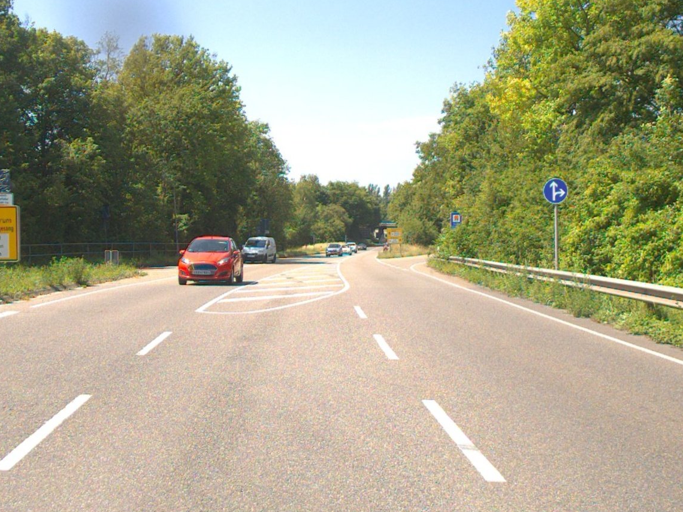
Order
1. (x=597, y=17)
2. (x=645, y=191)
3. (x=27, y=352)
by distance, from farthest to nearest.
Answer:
(x=597, y=17)
(x=645, y=191)
(x=27, y=352)

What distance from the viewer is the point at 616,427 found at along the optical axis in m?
7.84

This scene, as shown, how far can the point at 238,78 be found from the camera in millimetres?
75388

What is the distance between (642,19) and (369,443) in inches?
1042

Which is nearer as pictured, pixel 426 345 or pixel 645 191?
pixel 426 345

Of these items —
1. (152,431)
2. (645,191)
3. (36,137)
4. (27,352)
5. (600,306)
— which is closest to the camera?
(152,431)

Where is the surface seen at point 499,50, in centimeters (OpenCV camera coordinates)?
(719, -898, 4434)

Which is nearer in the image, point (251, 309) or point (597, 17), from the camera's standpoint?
point (251, 309)

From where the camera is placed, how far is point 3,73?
49.5 m

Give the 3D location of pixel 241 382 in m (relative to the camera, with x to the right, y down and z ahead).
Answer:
(-1.02, 1.22, 9.77)

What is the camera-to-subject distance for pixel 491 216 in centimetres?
4007

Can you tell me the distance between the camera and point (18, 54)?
161 feet

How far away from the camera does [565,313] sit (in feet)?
63.2

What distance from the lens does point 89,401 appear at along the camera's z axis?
340 inches

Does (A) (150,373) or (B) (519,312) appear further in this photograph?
(B) (519,312)

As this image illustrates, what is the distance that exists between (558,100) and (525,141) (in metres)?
4.78

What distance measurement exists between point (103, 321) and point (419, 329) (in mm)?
5355

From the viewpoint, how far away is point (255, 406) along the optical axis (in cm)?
851

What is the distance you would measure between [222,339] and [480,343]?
145 inches

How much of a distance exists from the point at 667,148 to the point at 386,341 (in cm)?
1553

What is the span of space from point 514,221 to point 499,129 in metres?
12.3

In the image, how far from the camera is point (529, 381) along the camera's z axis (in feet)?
33.7

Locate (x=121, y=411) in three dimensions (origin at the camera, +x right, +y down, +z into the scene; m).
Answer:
(-1.87, 1.26, 8.19)
